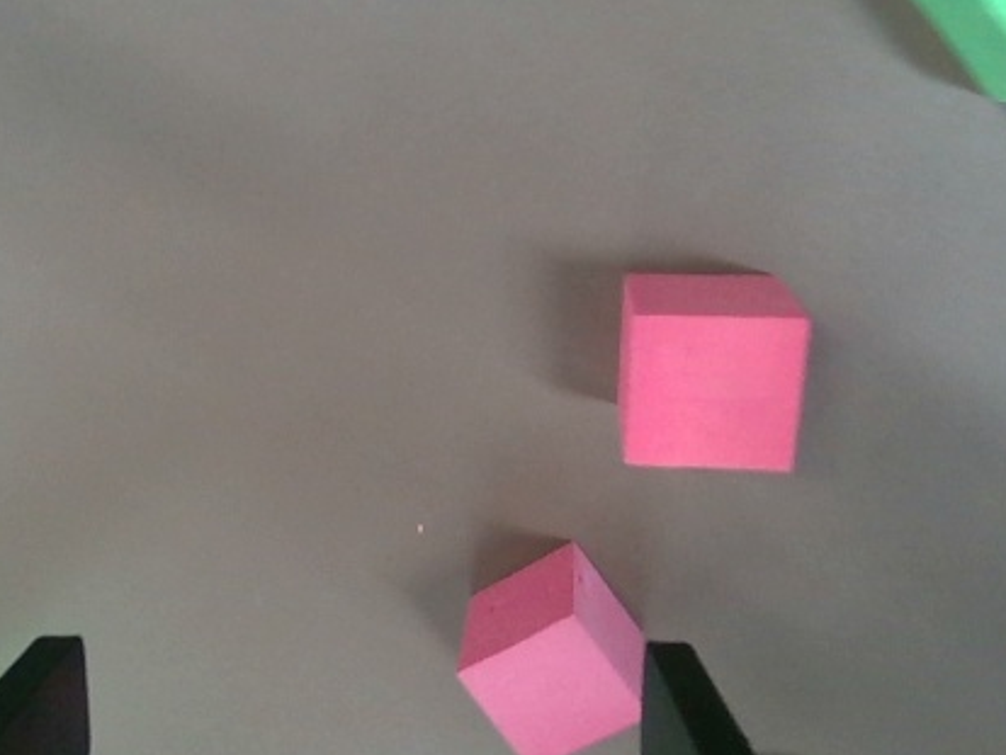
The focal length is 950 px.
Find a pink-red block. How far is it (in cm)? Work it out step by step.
Location: (552, 644)
Opposite edges: (508, 579), (597, 741)
Apparent size = sqrt((597 - 508)^2 + (741 - 579)^2) = 185 px
Physical size ≈ 7.8 cm
Distance from the camera = focal length * physical size / apparent size = 950 * 7.8 / 185 = 40.1 cm
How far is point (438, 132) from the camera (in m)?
0.387
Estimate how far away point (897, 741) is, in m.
0.447
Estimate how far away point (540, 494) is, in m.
0.433
